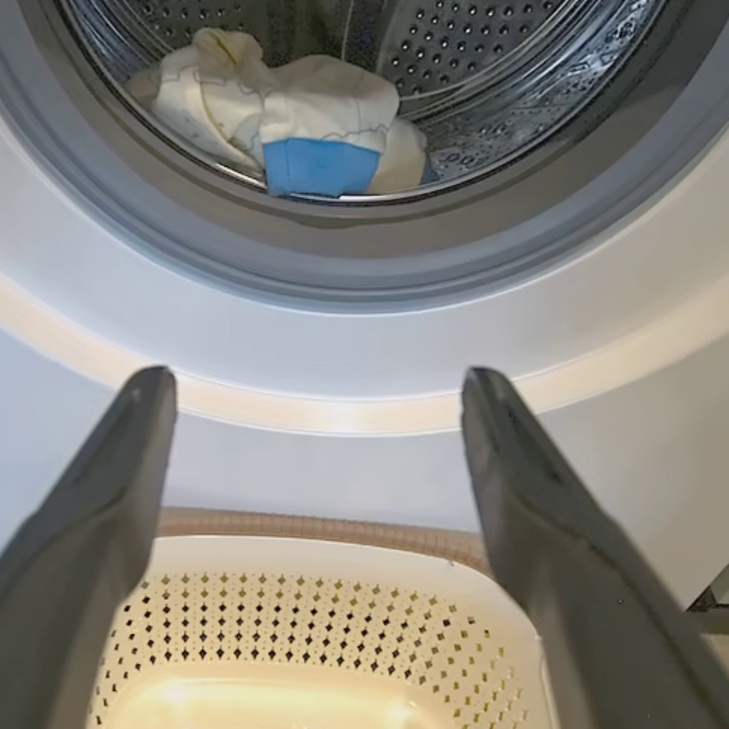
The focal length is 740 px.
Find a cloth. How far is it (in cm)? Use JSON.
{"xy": [300, 124], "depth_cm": 41.7}
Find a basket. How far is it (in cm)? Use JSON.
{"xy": [320, 707], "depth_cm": 51.9}
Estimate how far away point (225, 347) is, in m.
0.400
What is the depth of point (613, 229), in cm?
35.1
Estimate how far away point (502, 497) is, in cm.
8.2
